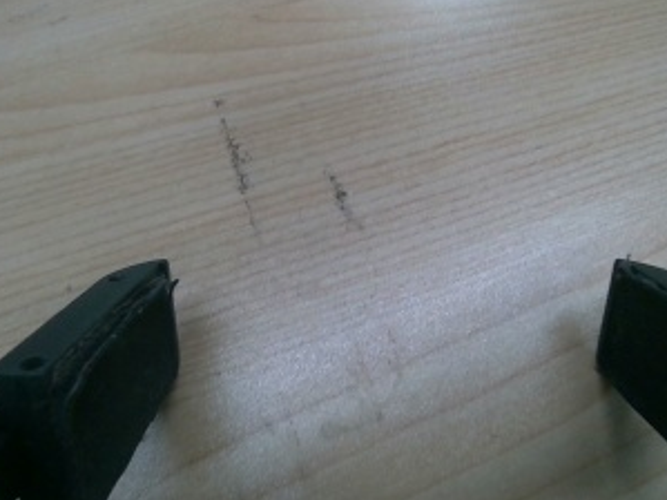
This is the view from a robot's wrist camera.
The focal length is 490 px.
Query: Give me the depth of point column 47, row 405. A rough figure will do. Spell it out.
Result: Fifty-six millimetres.
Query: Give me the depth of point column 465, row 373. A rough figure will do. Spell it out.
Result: Ninety-nine millimetres.
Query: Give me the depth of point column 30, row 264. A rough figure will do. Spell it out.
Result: One hundred twelve millimetres.
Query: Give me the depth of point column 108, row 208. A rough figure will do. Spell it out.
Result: One hundred seventeen millimetres.
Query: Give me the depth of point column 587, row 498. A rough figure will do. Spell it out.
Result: Eighty-nine millimetres.
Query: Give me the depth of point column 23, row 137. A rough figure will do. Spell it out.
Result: One hundred twenty-six millimetres.
